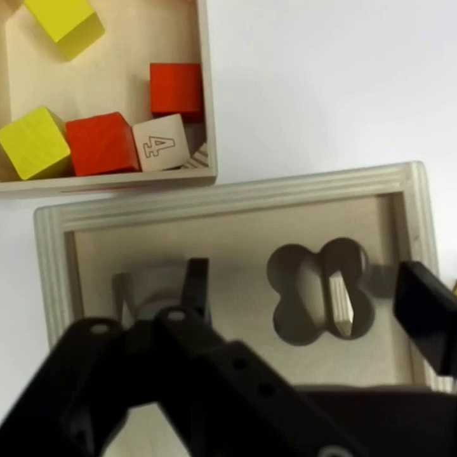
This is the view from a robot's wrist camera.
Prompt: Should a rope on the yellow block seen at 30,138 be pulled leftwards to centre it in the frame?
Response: no

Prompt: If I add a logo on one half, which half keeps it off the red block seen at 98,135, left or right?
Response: right

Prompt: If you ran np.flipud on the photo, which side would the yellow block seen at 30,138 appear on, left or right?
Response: left

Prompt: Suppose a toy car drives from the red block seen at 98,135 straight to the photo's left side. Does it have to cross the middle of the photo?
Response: no

